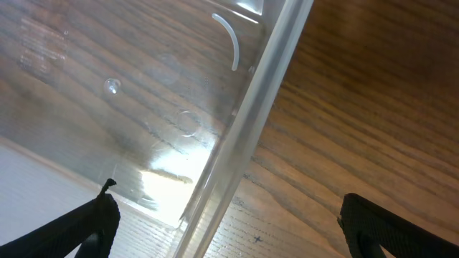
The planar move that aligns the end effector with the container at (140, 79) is 6.2 cm left and 3.4 cm up.
